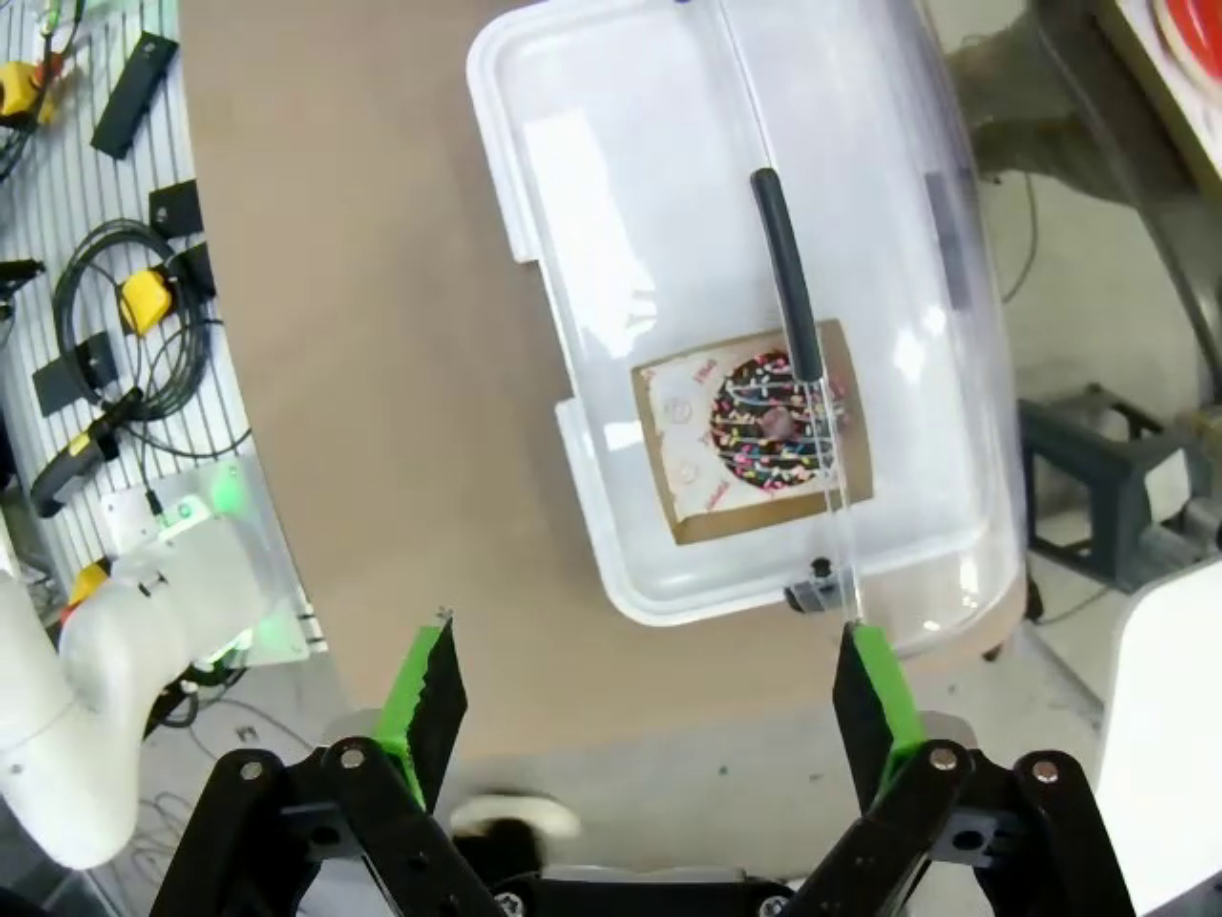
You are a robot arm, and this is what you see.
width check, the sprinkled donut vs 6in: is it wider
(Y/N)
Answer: N
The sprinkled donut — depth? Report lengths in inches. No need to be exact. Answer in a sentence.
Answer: The depth is 18in.
